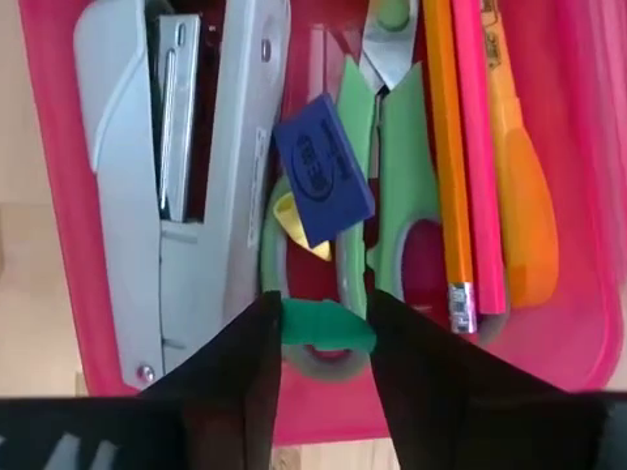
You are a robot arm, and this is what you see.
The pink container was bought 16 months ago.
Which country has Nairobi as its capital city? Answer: Nairobi is the capital city of Kenya.
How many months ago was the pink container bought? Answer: It was bought 16 months ago.
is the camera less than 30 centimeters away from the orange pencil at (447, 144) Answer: Yep.
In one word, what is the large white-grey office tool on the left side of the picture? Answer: Stapler
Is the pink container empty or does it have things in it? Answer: The pink container has things in it.
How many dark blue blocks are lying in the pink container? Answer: There is one dark blue block.
